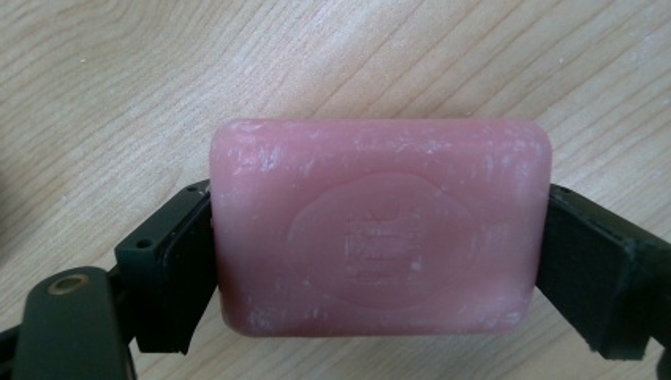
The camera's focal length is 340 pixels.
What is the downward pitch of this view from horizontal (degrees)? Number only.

78

